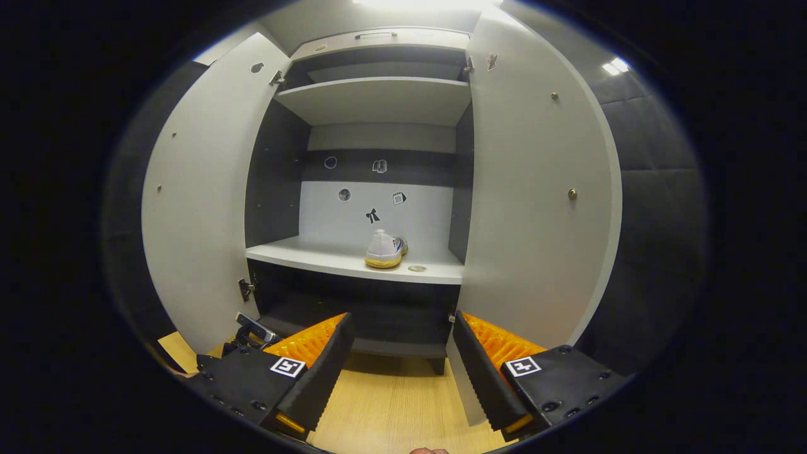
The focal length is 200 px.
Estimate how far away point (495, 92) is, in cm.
20.2
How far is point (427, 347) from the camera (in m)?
0.355
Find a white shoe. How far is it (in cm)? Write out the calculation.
Pixel: (388, 248)
Opposite edges: (369, 244), (401, 258)
Span in pixels = √((401 - 369)² + (258 - 244)²) = 35 px
True span ≈ 6.7 cm
Distance from the camera = focal length × true span / span in pixels = 200 × 6.7 / 35 = 38.3 cm
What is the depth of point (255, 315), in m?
0.339
